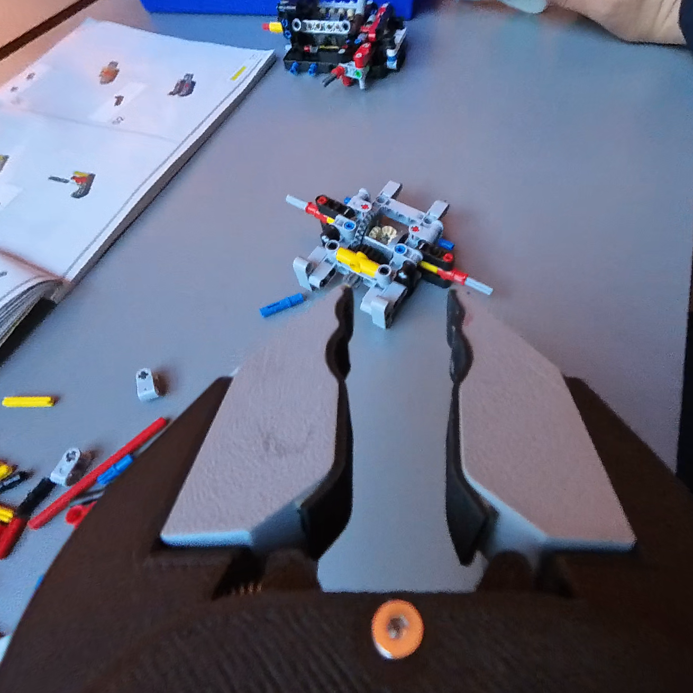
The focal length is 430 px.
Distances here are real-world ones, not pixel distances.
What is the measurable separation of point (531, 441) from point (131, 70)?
448 mm

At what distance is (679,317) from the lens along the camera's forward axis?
0.204 metres

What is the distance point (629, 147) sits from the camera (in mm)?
269

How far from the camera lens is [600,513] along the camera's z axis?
6.3 centimetres

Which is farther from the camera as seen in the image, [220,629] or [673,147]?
[673,147]

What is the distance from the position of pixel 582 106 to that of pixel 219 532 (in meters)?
0.370

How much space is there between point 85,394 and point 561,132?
340mm

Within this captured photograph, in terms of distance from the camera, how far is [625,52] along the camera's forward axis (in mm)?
324

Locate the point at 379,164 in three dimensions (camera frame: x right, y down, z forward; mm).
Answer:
(25, -128, 293)

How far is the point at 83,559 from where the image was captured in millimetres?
67

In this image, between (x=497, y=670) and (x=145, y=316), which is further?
(x=145, y=316)

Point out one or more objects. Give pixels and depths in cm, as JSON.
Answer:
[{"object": "open booklet", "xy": [59, 153], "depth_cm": 32.9}, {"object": "small grey connector", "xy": [148, 384], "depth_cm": 22.2}, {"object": "desk", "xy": [554, 164], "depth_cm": 27.1}, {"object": "black model", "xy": [342, 38], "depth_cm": 34.0}, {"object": "loose blue pin", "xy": [281, 304], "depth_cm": 23.9}]

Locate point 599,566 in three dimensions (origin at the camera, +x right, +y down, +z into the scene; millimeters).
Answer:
(36, 31, 57)

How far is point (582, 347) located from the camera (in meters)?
0.205

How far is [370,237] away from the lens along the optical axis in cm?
23.6

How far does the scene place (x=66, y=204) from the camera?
0.984 feet

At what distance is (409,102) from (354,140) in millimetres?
61

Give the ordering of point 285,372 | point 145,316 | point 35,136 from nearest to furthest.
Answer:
point 285,372
point 145,316
point 35,136
